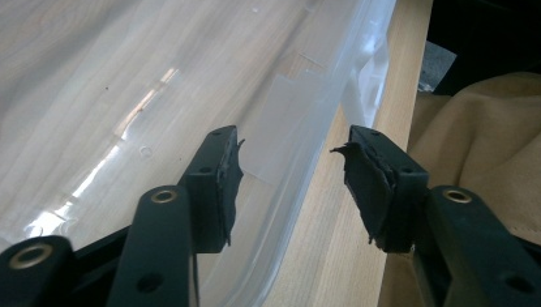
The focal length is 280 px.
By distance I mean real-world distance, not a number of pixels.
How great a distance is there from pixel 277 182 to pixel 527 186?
0.513ft

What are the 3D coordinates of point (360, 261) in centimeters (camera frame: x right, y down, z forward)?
(5.9, 7.0, 18.3)

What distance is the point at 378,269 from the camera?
0.18 meters

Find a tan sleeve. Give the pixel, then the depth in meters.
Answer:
(492, 127), 0.237 meters

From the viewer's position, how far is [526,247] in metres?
0.06

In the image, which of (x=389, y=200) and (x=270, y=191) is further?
(x=270, y=191)

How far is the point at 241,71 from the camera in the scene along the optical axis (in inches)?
8.70

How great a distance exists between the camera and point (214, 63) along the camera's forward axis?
0.713 feet

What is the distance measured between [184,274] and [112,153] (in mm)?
144

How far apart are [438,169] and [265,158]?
16.0cm

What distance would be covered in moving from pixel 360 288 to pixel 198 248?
134 mm

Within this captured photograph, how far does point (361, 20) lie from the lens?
12.9 cm

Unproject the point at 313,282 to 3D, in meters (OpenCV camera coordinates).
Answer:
(0.026, 0.078, 0.170)

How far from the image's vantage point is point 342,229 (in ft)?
0.62

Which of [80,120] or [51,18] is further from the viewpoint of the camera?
[51,18]

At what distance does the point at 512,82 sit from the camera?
29.3cm

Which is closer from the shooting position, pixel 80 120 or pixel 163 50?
pixel 80 120

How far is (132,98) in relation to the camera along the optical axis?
0.19m
